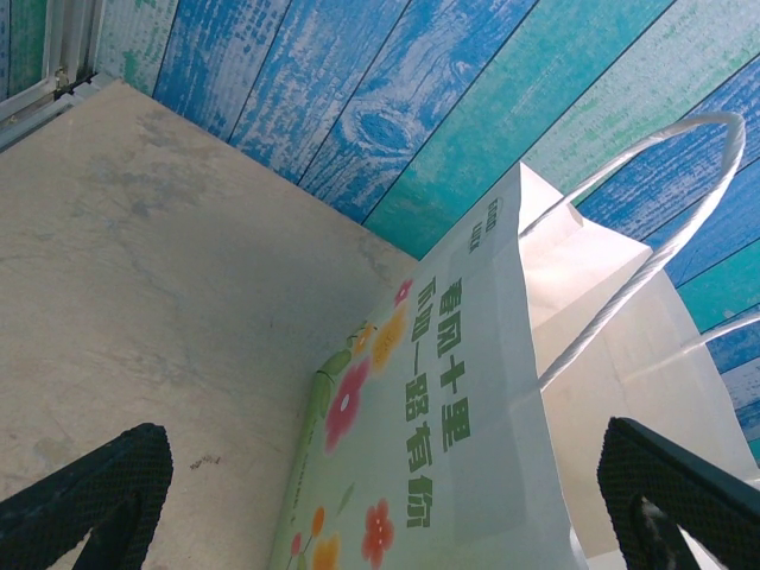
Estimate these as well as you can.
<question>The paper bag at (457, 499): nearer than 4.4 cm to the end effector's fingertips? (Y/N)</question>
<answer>N.</answer>
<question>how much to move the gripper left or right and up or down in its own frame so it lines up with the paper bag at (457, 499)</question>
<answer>2.7 cm to the right; 7.5 cm down.</answer>
